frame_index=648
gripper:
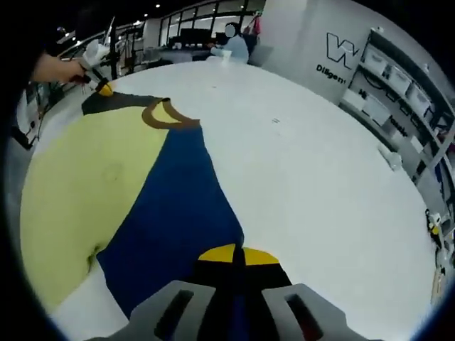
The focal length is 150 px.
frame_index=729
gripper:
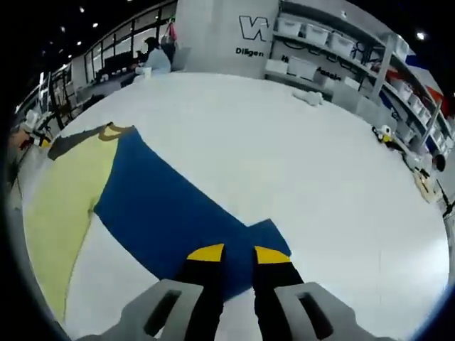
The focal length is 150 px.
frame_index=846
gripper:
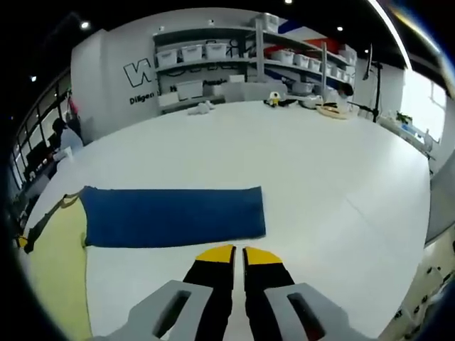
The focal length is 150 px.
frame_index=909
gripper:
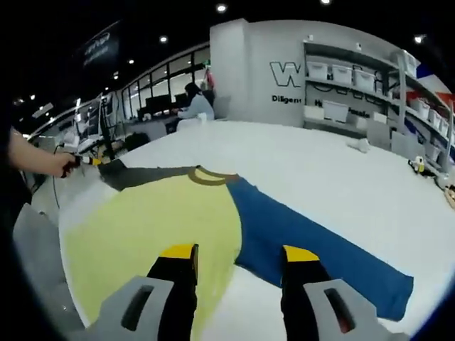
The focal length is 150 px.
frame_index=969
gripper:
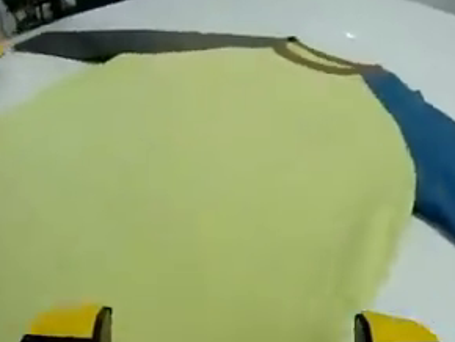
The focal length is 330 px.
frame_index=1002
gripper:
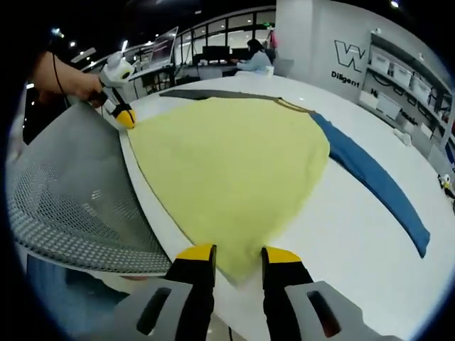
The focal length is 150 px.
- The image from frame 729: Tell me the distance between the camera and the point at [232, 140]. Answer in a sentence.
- That's 0.277 meters.
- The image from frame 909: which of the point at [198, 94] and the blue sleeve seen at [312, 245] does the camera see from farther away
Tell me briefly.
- The point at [198, 94], I'd say.
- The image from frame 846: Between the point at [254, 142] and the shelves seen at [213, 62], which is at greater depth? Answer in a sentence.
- The shelves seen at [213, 62] sit farther back.
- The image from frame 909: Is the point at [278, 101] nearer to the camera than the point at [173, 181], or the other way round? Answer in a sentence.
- Pretty sure it's the point at [173, 181].
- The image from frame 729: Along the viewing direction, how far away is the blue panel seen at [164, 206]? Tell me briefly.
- Depth: 0.171 meters.
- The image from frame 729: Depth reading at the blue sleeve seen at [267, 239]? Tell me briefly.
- Around 0.158 meters.
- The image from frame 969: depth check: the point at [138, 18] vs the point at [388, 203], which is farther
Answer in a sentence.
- The point at [138, 18] is further.
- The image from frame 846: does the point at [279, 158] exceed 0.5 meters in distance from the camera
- No
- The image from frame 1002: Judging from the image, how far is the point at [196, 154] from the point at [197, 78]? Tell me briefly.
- Roughly 2.768 meters.
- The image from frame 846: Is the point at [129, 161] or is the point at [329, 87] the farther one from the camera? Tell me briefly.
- Looks like the point at [329, 87].
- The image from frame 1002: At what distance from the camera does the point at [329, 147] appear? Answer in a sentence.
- The depth is 0.228 meters.
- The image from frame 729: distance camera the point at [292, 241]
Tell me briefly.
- 0.160 meters from the camera.
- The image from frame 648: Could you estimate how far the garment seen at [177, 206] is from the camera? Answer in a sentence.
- It's about 0.128 meters away.
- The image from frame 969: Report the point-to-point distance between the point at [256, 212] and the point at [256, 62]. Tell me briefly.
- Roughly 0.218 meters.
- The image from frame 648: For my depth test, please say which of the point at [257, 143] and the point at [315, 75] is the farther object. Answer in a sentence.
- The point at [315, 75] is the more distant one.
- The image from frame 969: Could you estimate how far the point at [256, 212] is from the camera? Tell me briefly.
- Approximately 0.186 meters.
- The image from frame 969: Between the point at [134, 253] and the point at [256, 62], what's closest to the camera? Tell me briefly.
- the point at [134, 253]
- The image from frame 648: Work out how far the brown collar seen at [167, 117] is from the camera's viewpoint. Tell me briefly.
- Close to 0.218 meters.
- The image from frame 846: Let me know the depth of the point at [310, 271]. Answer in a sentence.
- I'd say 0.127 meters.
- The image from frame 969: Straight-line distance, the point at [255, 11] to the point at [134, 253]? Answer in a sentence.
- It comes to 0.521 meters.
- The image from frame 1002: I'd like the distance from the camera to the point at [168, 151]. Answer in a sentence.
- It's 0.218 meters away.
